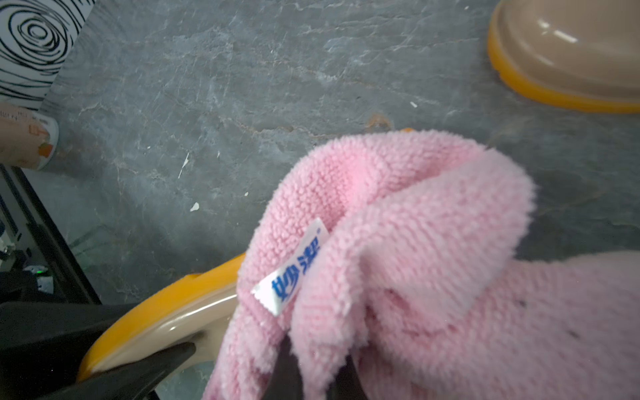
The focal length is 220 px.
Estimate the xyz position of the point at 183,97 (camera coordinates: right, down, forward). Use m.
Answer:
(-0.137, -0.101, 0.237)

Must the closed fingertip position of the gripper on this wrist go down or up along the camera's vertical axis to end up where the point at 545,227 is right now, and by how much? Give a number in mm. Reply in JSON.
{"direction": "up", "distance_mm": 37}

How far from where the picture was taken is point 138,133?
253 millimetres

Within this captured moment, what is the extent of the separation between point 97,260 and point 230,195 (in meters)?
0.180

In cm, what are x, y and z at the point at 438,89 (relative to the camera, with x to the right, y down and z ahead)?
(8.5, -7.0, 15.2)

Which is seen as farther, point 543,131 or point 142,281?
point 142,281

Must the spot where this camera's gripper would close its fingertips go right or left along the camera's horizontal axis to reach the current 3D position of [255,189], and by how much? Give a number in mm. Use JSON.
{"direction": "left", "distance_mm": 54}

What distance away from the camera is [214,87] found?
224 millimetres

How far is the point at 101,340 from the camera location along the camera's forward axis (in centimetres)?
11.4

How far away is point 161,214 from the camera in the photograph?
220 mm

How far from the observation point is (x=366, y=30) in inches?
6.98

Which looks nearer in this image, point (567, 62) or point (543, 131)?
point (567, 62)

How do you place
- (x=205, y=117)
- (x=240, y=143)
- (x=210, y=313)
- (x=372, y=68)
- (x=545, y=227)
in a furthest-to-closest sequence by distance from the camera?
(x=205, y=117)
(x=240, y=143)
(x=372, y=68)
(x=545, y=227)
(x=210, y=313)

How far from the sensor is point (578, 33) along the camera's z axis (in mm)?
101

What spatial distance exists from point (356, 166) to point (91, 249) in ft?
1.046

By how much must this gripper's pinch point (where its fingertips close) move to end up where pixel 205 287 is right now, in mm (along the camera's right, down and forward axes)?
(-52, -15, 3)

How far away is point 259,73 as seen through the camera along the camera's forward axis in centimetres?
20.7

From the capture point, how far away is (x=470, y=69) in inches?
5.79

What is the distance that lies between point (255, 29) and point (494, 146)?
0.224 meters

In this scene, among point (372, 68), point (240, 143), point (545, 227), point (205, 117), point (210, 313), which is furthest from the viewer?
point (205, 117)

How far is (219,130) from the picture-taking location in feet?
0.697

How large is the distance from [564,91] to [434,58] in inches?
2.87

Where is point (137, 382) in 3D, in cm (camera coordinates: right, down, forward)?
(-8.2, 8.0, 10.4)

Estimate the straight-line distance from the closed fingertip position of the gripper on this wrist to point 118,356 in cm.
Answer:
10.4

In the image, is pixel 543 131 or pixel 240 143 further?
pixel 240 143

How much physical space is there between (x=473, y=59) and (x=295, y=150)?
0.135 meters

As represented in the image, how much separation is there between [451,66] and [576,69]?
62 mm
